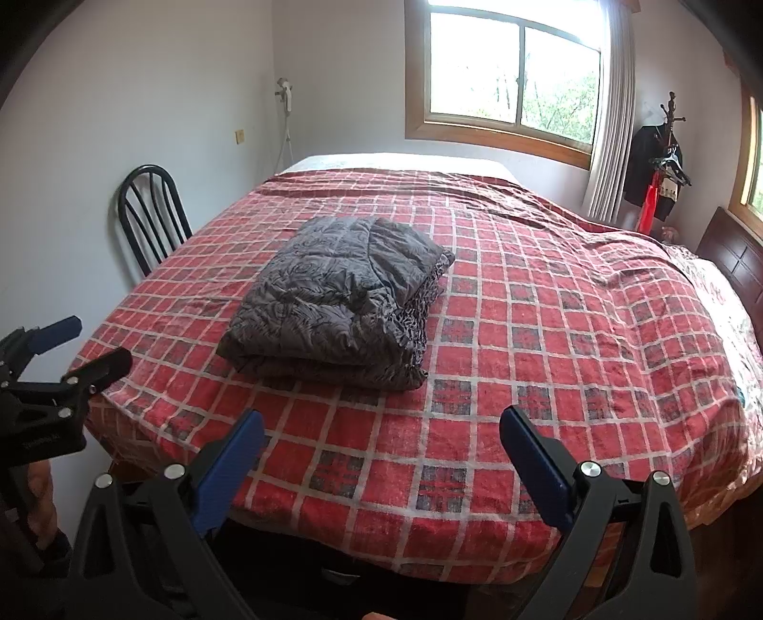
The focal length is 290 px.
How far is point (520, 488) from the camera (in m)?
0.216
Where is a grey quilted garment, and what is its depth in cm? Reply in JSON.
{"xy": [337, 308], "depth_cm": 27.2}
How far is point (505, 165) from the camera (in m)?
1.767
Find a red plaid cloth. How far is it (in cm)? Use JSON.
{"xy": [562, 317], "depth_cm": 38.3}
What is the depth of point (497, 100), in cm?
152.9
